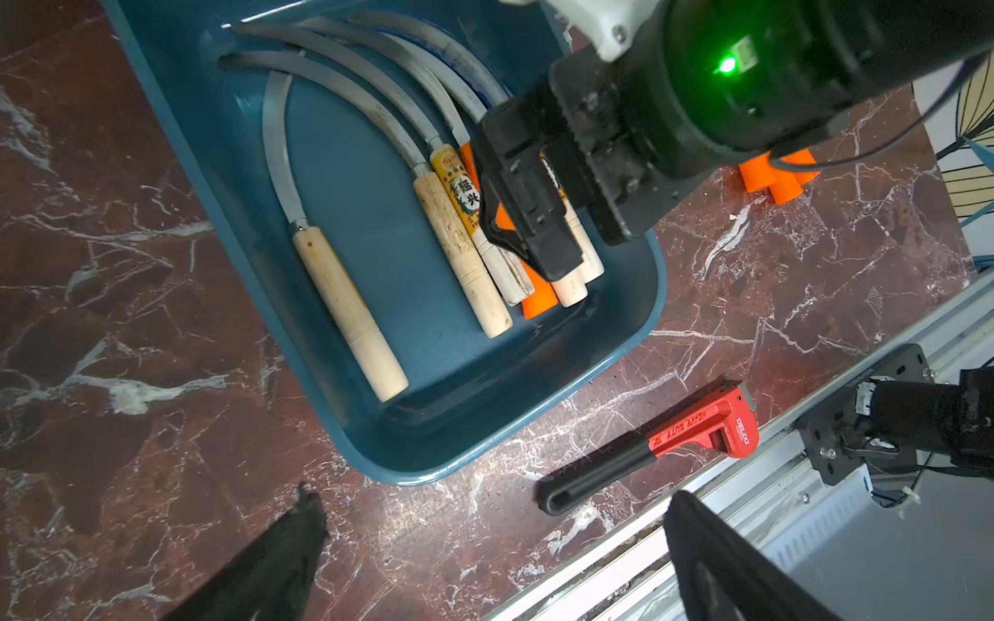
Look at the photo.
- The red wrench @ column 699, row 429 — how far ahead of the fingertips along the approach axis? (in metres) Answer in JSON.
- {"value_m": 0.173}
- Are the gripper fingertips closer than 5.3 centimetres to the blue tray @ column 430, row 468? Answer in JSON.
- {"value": false}
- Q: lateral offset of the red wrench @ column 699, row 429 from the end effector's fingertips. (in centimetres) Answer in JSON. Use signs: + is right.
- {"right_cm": 18.6}
